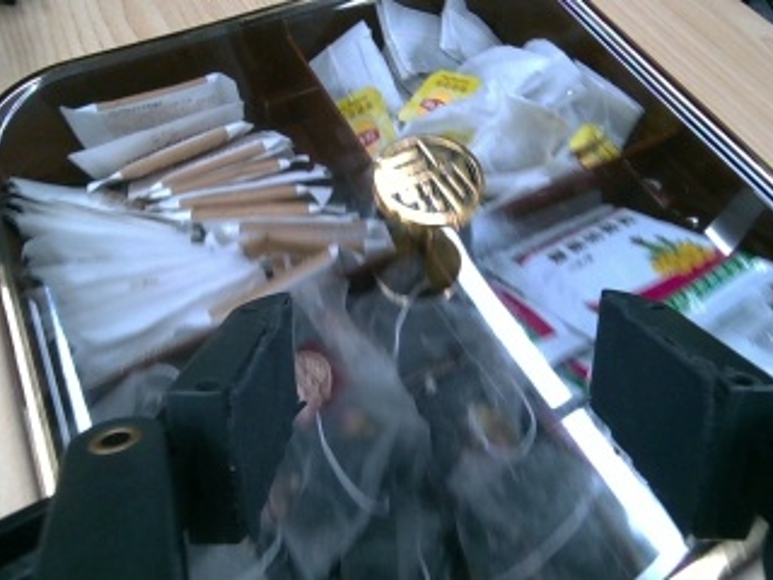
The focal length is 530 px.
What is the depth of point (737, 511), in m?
0.071
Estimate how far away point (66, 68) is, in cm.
19.7
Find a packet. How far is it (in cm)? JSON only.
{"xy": [100, 122], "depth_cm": 20.6}
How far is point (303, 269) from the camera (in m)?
0.172
